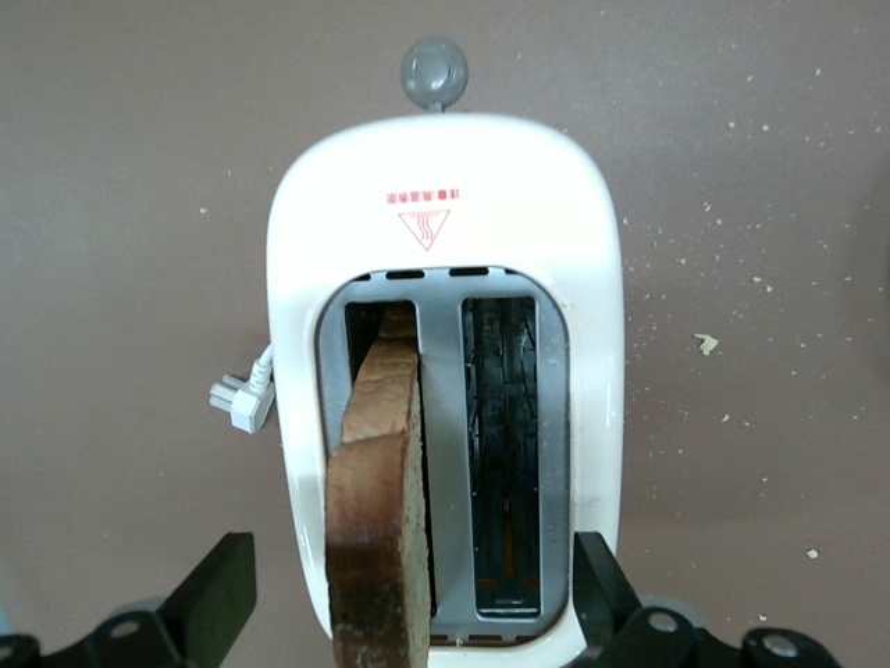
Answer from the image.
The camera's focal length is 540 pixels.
finger-to-bread slice near <376, 508> gap (millimeters): 37
